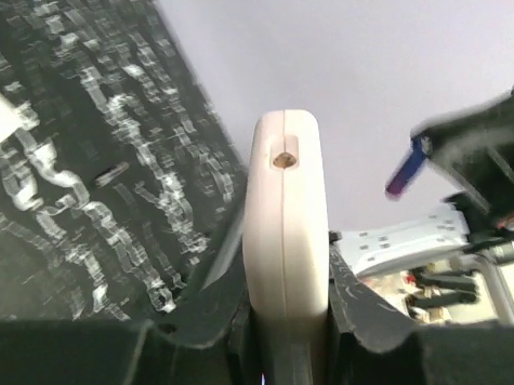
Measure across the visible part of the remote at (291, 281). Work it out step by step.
Physical size ≈ 1.6 cm
Opposite edges: (247, 281), (328, 281)
Size in pixels = 328 − 247 = 81 px
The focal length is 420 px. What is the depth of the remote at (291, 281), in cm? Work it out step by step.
Distance from the camera = focal length × physical size / size in pixels = 420 × 1.6 / 81 = 8.3 cm
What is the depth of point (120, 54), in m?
0.518
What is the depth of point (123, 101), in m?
0.493
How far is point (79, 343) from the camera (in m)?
0.033
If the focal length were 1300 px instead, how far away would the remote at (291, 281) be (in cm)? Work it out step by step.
Distance from the camera = focal length × physical size / size in pixels = 1300 × 1.6 / 81 = 25.7 cm
